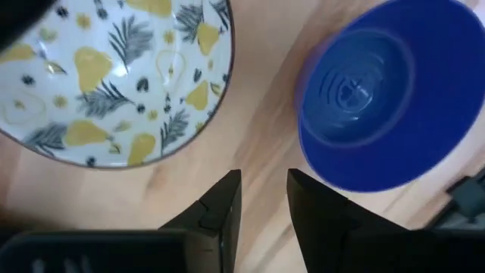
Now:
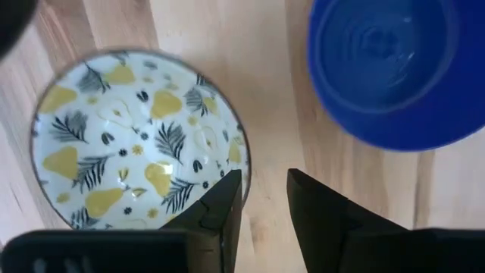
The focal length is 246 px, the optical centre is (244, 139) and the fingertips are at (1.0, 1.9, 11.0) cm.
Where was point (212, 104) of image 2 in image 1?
[212, 36]
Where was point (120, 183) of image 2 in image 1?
[37, 41]
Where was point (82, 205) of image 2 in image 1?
out of view
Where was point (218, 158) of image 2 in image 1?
[171, 91]
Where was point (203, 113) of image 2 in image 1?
[187, 38]
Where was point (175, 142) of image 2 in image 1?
[134, 45]
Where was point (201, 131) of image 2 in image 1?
[172, 54]
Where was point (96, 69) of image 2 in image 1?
out of view
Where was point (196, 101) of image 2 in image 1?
[191, 21]
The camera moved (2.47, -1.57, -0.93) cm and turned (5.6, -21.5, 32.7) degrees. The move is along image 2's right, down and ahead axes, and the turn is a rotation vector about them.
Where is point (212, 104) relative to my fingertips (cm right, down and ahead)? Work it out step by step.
In image 1: (212, 36)
Lens distortion: small
Without the rotation = (212, 36) rotated by (-5.6, 21.5, -32.7) degrees = (258, 70)
Shift in x = 258 − 212 = 46 px
Pixels from centre = 258 − 244 = 14 px
Depth = (focal length × move right − pixels from centre × move ahead) ÷ shift = (246 × 2.47 − 14 × (-0.93)) ÷ 46 = (607.62 − (-13.02)) ÷ 46 = 620.64 ÷ 46 = 13.5 cm
Right of the camera = (x − centre x) × depth ÷ focal length = (212 − 244) × 13.5 ÷ 246 = -1.8 cm
Down from the camera = (y − centre y) × depth ÷ focal length = (104 − 139) × 13.5 ÷ 246 = -1.9 cm
Offset = (right, down, depth) − fingertips = (-1.8, -1.9, 13.5) − (1.0, 1.9, 11.0) = (-2.8, -3.8, 2.5) cm
Would closing now pinch that exact spot? no
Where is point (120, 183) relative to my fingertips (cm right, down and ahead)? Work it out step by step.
In image 1: (37, 41)
Lens distortion: small
Without the rotation = (37, 41) rotated by (-5.6, 21.5, -32.7) degrees = (151, 160)
Shift in x = 151 − 120 = 31 px
Pixels from centre = 151 − 244 = -93 px
Depth = (focal length × move right − pixels from centre × move ahead) ÷ shift = (246 × 2.47 − (-93) × (-0.93)) ÷ 31 = (607.62 − 86.49) ÷ 31 = 521.13 ÷ 31 = 16.8 cm
Right of the camera = (x − centre x) × depth ÷ focal length = (120 − 244) × 16.8 ÷ 246 = -8.5 cm
Down from the camera = (y − centre y) × depth ÷ focal length = (183 − 139) × 16.8 ÷ 246 = 3.0 cm
Offset = (right, down, depth) − fingertips = (-8.5, 3.0, 16.8) − (1.0, 1.9, 11.0) = (-9.5, 1.1, 5.8) cm
Would closing now pinch that exact spot? no
